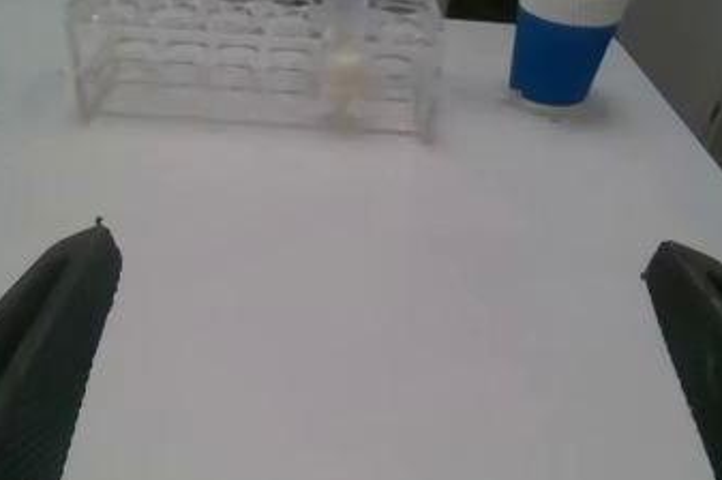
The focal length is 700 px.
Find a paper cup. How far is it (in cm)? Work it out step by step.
Position in the image: (570, 13)
Edge pixels: (517, 25), (607, 43)
Apparent span = √((607 − 517)² + (43 − 25)²) = 92 px
True span ≈ 6.3 cm
Depth = focal length × true span ÷ apparent span = 700 × 6.3 ÷ 92 = 47.9 cm
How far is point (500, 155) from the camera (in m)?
0.463
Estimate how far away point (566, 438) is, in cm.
28.5
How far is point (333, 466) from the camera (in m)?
0.268
